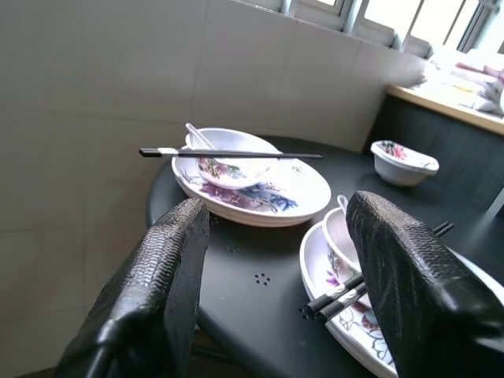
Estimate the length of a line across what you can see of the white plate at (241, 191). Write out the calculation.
Actual size ≈ 19.2 cm
Endpoints: (185, 191), (330, 193)
Size in the image = sqrt((330 - 185)^2 + (193 - 191)^2) = 145 px
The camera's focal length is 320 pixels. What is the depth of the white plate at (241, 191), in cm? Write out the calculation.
Distance from the camera = focal length * actual size / size in the image = 320 * 19.2 / 145 = 42.4 cm
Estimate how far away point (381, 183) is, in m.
0.644
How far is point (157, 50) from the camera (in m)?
0.547
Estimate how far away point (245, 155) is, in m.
0.419
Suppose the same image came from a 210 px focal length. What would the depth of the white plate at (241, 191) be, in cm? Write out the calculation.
Distance from the camera = focal length * actual size / size in the image = 210 * 19.2 / 145 = 27.8 cm
